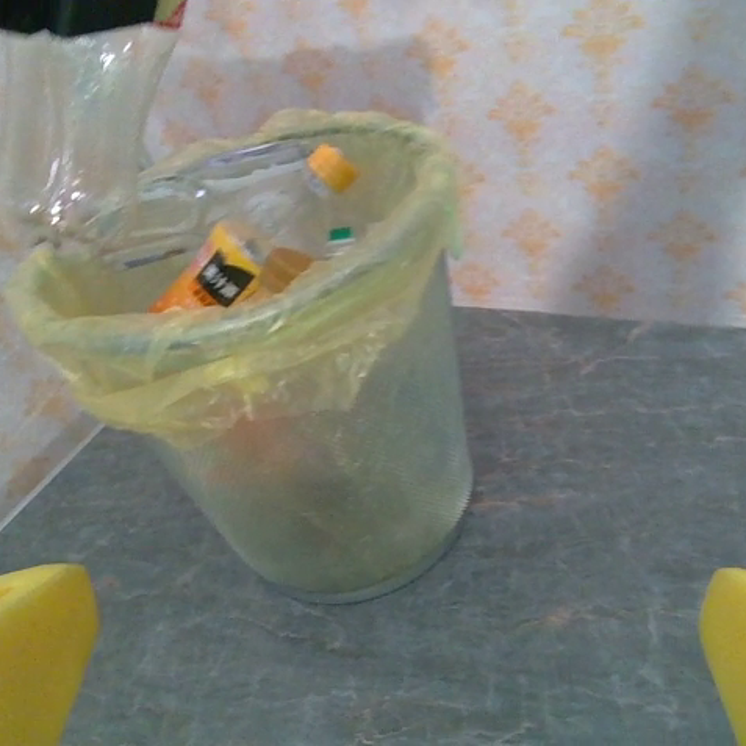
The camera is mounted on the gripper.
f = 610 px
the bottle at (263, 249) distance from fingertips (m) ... 0.312
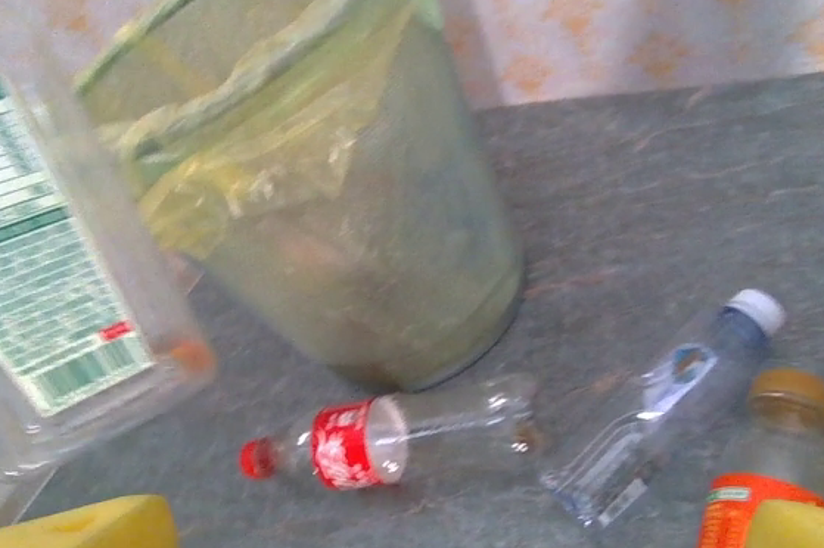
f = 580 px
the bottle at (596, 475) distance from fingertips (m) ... 0.245
